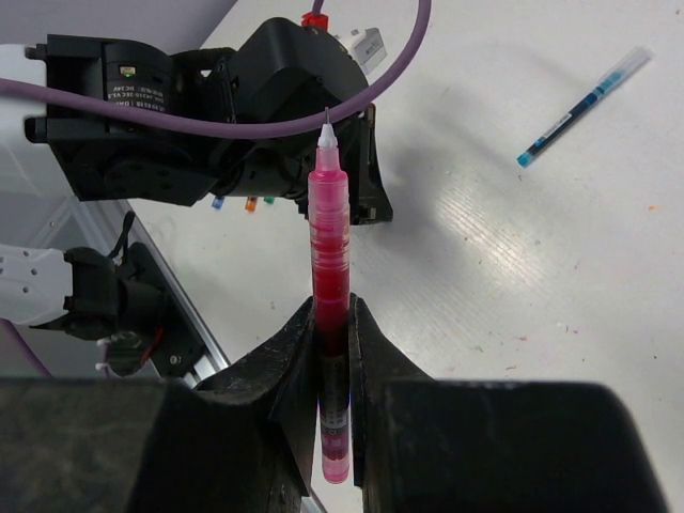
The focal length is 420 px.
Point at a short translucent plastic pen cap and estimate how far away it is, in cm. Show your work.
Pixel: (639, 56)
Opposite edges: (602, 87), (647, 49)
Apparent size = sqrt((647 - 602)**2 + (87 - 49)**2) = 59 px
Physical size ~ 4.9 cm
Depth = focal length * physical size / apparent size = 420 * 4.9 / 59 = 34.9 cm
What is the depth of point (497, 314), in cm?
37.6
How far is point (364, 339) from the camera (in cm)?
10.4
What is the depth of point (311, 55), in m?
0.22
